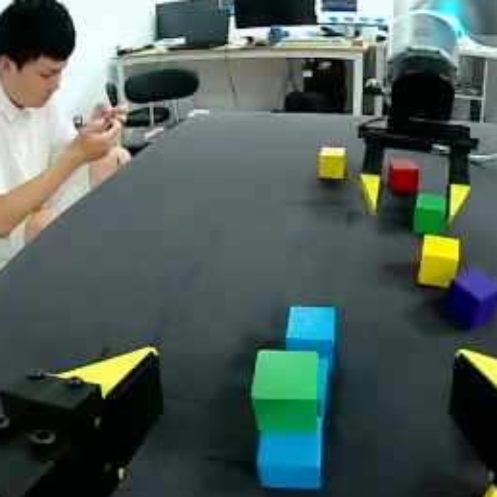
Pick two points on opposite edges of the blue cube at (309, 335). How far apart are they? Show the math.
True size ≈ 3.0 cm
Edges: (287, 334), (335, 338)
Apparent size = sqrt((335 - 287)^2 + (338 - 334)^2) = 48 px
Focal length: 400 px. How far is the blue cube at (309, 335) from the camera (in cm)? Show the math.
Depth = focal length * true size / apparent size = 400 * 3.0 / 48 = 25.0 cm
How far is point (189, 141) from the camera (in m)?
0.666
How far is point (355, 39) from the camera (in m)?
2.608
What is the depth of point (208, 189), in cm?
49.6
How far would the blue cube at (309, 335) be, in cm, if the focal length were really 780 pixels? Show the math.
Depth = focal length * true size / apparent size = 780 * 3.0 / 48 = 48.8 cm
